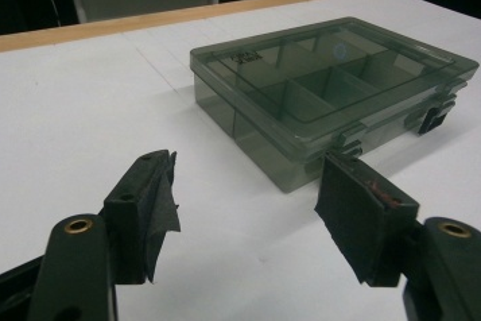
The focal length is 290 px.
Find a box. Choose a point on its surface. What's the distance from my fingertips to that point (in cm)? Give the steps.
Where the fingertips would meet: pixel (242, 178), depth ~ 11.4 cm
Box: pixel (272, 100), depth ~ 19.0 cm
Ahead = object depth - fingertip depth = 19.0 - 11.4 = 7.6 cm
Right of the fingertips ~ 2.6 cm
Down from the fingertips ~ -4.6 cm
Distance = sqrt(ahead**2 + right**2 + down**2) = sqrt(7.6**2 + 2.6**2 + (-4.6)**2) = 9.3 cm
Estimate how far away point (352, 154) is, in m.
0.191
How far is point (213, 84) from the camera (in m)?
0.217
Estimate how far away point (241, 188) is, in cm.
19.7
